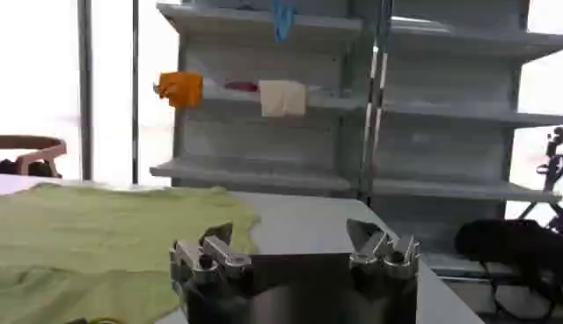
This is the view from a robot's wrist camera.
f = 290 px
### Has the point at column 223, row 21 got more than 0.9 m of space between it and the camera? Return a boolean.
true

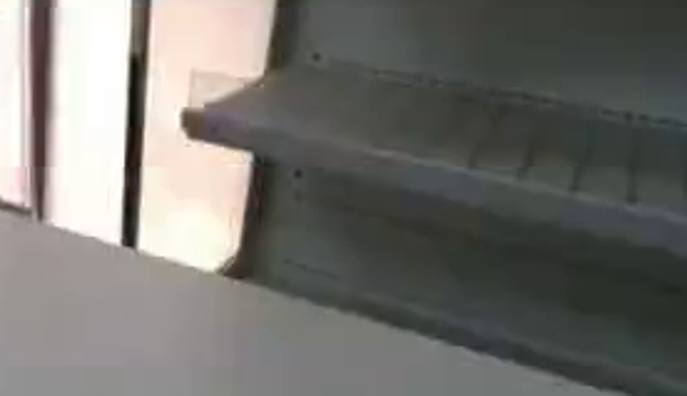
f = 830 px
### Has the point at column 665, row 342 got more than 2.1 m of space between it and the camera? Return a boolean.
false

